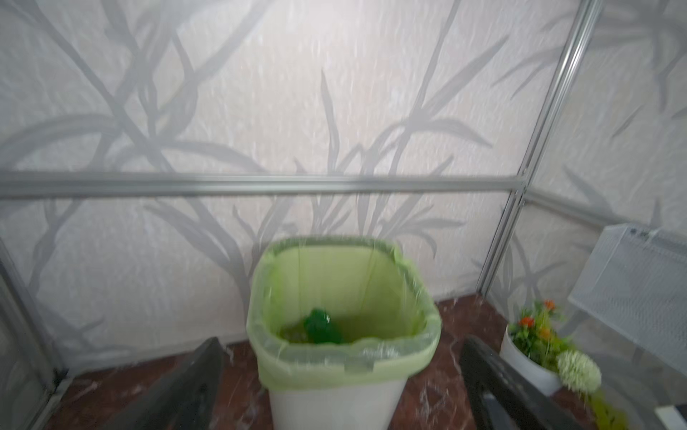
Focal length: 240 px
the bin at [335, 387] side-to-side offset from the jaws: left 6 mm
the bin along-axis offset from the fingertips: 93 mm
wrist image vertical delta from the gripper axis to the bin: down 184 mm
